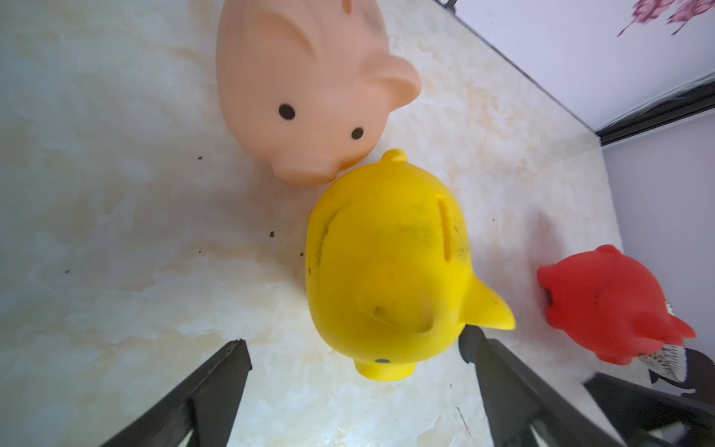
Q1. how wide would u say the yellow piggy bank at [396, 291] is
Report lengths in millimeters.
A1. 87 millimeters.

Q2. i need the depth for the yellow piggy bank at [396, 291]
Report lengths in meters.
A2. 0.104 meters.

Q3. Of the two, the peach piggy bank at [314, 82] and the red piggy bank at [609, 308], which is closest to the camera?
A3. The peach piggy bank.

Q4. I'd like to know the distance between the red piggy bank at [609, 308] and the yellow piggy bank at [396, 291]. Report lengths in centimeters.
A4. 31.1 centimeters.

